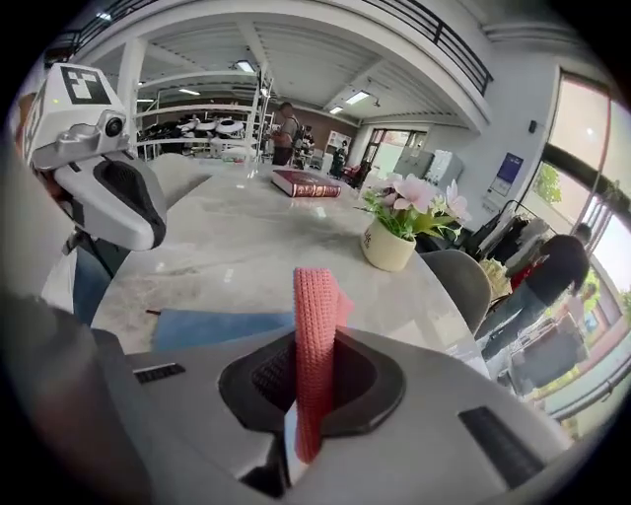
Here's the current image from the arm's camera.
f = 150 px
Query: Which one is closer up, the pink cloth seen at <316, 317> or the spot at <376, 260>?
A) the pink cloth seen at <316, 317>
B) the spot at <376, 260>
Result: A
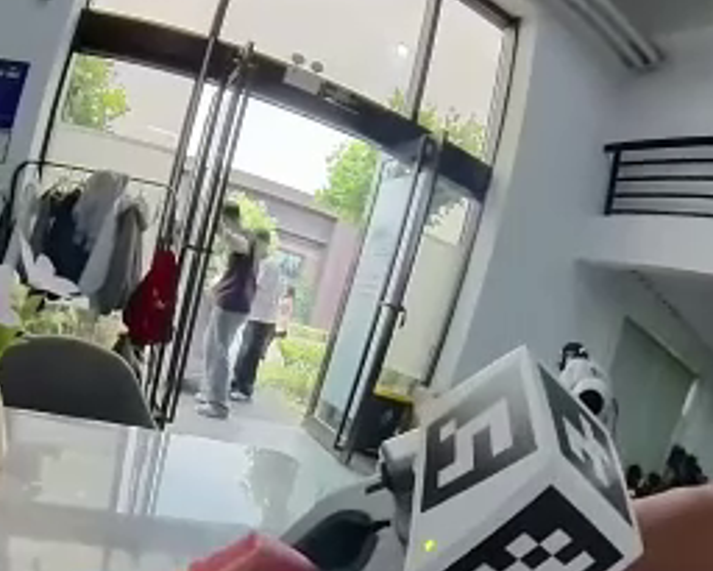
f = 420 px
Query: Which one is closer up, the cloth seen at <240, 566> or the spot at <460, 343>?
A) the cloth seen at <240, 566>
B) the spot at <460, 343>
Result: A
